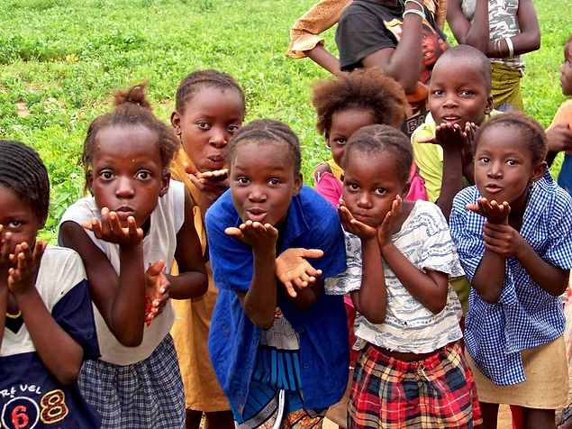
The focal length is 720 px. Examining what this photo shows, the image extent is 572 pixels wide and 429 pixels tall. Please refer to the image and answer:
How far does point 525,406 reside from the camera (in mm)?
2895

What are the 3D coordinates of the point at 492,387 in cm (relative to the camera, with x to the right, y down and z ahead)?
(85, 71, 296)

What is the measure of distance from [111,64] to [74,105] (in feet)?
6.94

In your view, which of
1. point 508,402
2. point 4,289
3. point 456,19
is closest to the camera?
point 4,289

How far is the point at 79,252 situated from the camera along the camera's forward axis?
2377 millimetres

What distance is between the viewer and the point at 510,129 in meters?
2.65

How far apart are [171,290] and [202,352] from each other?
62cm

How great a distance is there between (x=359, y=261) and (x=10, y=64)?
969cm

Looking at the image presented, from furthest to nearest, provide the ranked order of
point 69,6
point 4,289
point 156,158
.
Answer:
point 69,6 > point 156,158 > point 4,289

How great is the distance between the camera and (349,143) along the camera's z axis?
2.62 metres

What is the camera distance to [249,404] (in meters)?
2.59

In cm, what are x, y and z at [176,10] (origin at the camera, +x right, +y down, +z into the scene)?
(-264, -490, 1727)

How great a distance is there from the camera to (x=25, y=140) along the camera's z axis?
7328 mm

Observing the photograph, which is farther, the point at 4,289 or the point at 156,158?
the point at 156,158

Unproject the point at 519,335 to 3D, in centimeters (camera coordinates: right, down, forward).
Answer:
(90, 47, 279)

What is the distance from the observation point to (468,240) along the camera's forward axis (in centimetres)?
276

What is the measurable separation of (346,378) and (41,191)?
1.24 meters

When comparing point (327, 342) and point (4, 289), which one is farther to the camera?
point (327, 342)

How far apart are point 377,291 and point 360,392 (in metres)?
0.44

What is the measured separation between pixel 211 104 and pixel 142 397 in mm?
1203

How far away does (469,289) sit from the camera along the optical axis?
3.05 meters

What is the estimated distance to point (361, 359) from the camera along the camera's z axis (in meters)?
2.73
